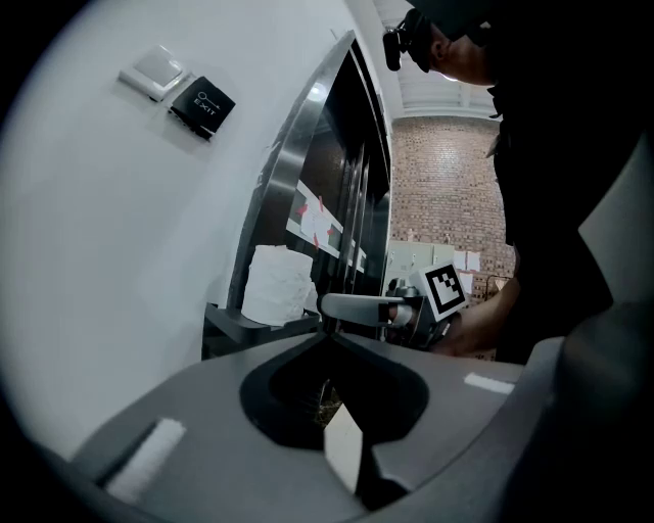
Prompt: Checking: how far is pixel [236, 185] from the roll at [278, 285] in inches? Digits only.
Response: 9

